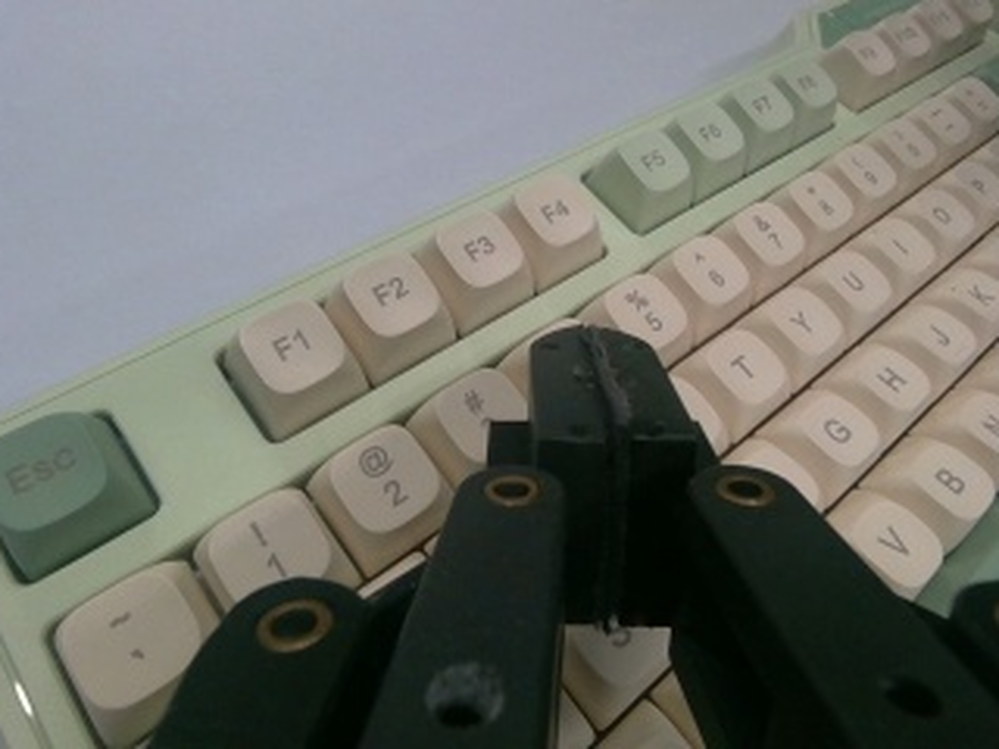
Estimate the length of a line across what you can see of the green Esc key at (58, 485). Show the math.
Actual span: about 1.9 cm
Edges: (25, 427), (92, 546)
Span in the image = sqrt((92 - 25)^2 + (546 - 427)^2) = 137 px
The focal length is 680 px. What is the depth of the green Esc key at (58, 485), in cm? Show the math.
Distance = focal length * actual span / span in the image = 680 * 1.9 / 137 = 9.4 cm
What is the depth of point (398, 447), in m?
0.103
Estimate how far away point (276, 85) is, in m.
0.202
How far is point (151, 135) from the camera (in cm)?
18.3
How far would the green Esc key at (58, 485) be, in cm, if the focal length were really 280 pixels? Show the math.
Distance = focal length * actual span / span in the image = 280 * 1.9 / 137 = 3.9 cm
